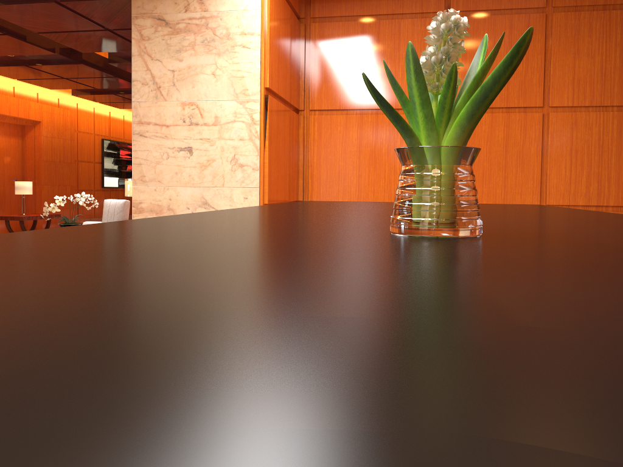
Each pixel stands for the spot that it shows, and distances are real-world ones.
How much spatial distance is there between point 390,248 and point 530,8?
15.1 feet

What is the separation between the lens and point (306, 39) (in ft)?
15.5

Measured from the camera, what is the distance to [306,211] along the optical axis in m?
1.23

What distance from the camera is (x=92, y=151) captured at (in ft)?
50.6

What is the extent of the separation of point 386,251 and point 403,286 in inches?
6.5

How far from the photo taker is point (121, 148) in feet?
55.4

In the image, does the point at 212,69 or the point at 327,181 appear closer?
the point at 212,69

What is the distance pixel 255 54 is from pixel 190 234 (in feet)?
10.7

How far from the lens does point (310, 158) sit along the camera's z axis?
4750 millimetres

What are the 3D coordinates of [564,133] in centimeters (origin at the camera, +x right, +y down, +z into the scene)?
(206, -64, 437)

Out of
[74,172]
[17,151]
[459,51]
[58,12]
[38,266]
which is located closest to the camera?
[38,266]

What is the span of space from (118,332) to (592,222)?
3.03ft

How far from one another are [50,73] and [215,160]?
7.88 metres

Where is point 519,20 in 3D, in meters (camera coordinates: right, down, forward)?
(1.70, -1.56, 4.40)

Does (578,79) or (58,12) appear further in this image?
(58,12)

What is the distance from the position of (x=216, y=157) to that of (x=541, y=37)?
2.81 meters

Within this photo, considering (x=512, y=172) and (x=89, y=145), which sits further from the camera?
(x=89, y=145)

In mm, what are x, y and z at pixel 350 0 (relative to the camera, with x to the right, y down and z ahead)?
(332, -1815, 4634)

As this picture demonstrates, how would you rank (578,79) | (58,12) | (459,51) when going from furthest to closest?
1. (58,12)
2. (578,79)
3. (459,51)

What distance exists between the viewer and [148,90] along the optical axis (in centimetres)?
380

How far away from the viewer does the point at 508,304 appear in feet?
0.81

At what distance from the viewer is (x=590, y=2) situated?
4.30 meters

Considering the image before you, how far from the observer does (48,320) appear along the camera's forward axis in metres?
0.21
